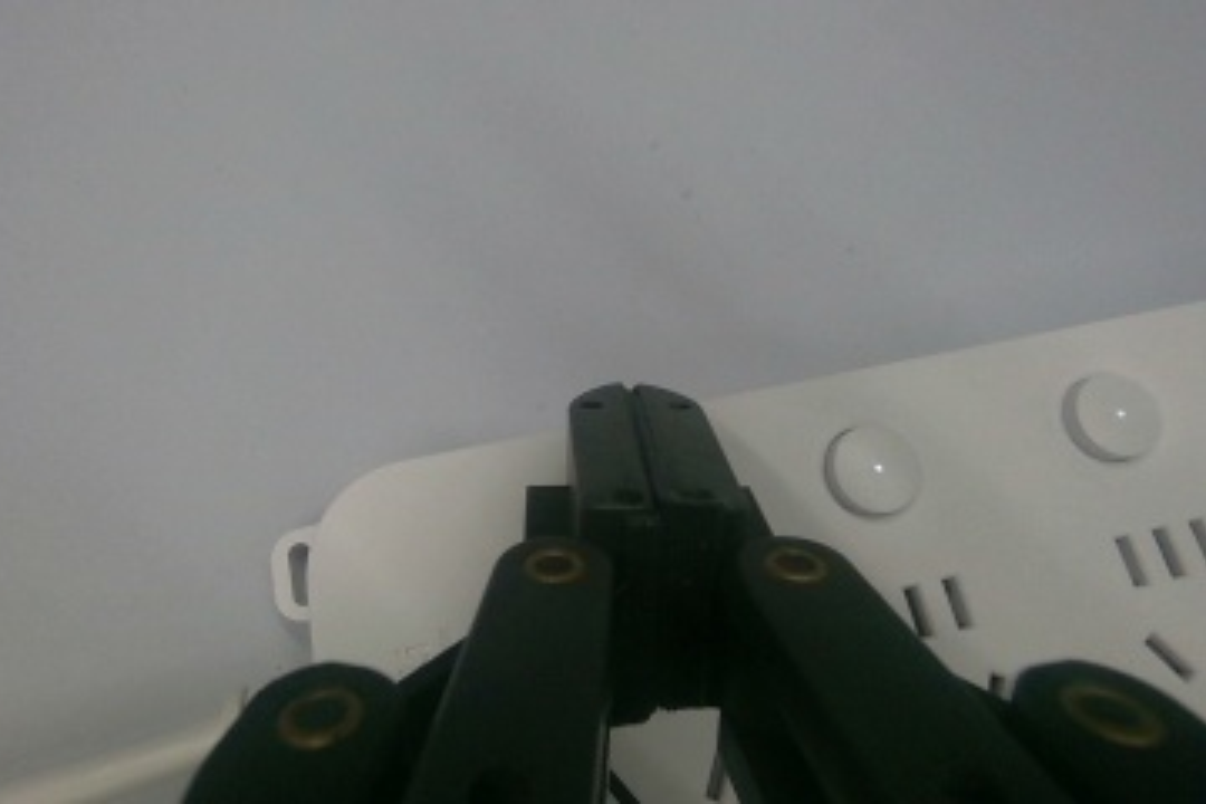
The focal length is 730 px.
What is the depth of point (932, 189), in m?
0.167
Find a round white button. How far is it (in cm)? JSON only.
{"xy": [872, 463], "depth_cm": 11.4}
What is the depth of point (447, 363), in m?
0.150
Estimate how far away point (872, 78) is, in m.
0.176
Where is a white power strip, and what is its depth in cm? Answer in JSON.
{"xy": [1030, 494], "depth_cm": 11.4}
